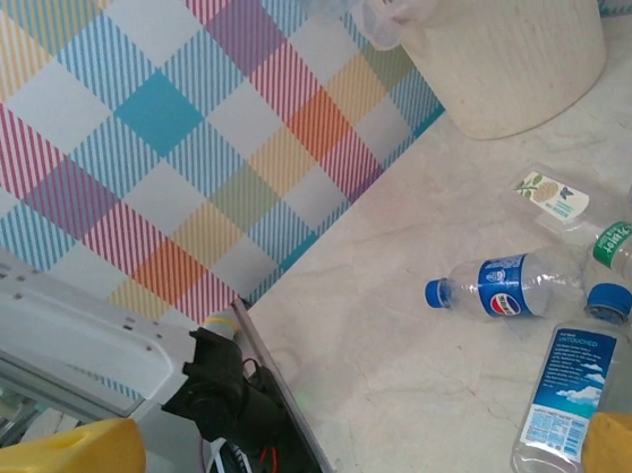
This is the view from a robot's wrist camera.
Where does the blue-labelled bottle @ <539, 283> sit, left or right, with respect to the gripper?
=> Right
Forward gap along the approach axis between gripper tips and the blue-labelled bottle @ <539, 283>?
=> Approx. 0.262 m
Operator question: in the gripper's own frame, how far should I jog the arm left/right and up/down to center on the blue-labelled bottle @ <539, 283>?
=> Right 0.152 m; down 0.099 m
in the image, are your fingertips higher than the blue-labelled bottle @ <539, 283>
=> No
